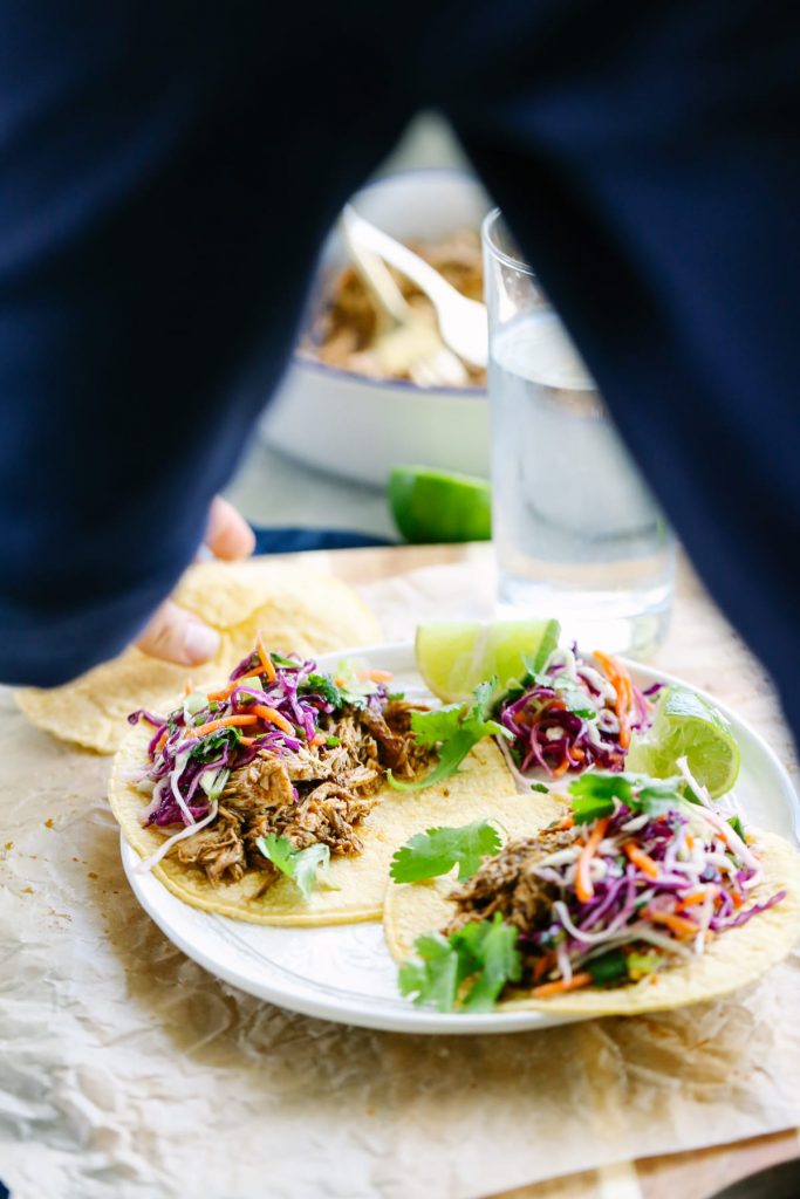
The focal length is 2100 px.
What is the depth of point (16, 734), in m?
0.773
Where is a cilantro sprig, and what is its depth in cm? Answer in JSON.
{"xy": [452, 735], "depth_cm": 69.9}
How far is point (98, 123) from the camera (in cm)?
44.6
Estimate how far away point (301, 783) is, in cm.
67.6
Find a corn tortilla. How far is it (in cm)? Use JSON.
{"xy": [347, 872], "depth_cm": 65.6}
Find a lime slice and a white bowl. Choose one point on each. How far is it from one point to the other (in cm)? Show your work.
Lime slice: pixel (480, 652), depth ≈ 72.8 cm
White bowl: pixel (390, 406), depth ≈ 92.5 cm
Offset across the image ≈ 10.8 cm
Depth offset = 92.5 - 72.8 = 19.7 cm
Straight-line distance = sqrt(offset across the image^2 + depth offset^2) = sqrt(10.8^2 + 19.7^2) = 22.5 cm
